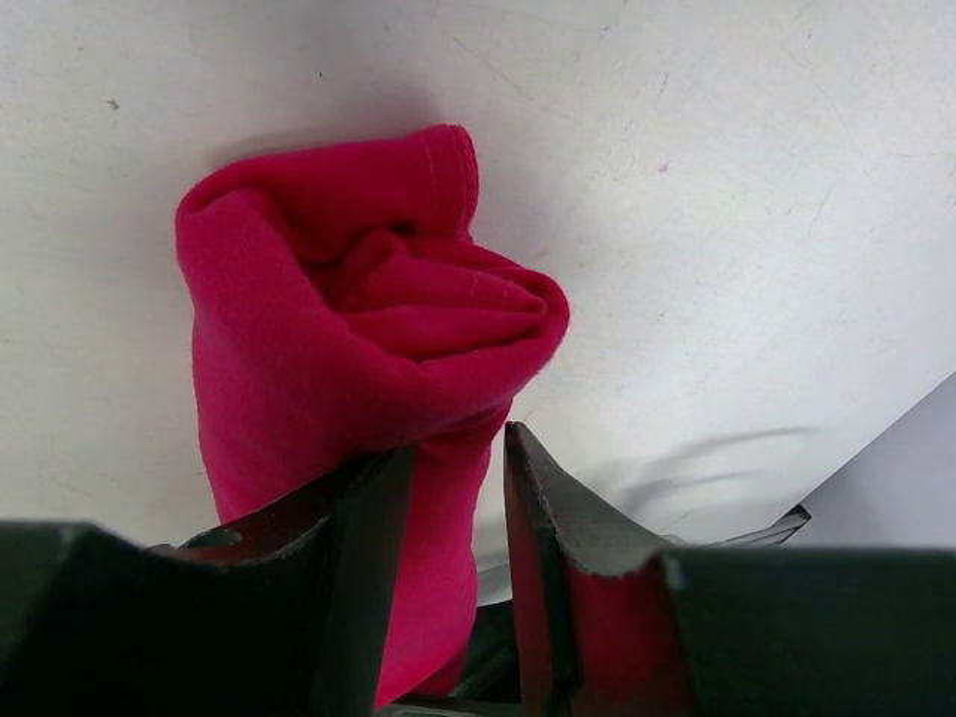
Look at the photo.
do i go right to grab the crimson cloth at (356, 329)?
no
